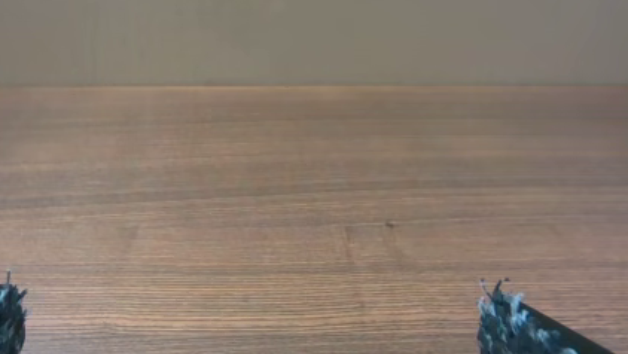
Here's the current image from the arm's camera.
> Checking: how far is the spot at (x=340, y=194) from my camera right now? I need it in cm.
43.0 centimetres
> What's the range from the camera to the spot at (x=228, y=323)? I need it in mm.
304 millimetres
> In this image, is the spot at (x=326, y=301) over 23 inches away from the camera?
no
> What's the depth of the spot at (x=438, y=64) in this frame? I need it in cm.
63.8 centimetres
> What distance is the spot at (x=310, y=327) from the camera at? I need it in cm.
30.9 centimetres
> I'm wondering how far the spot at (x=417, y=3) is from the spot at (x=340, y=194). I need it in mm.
295 millimetres
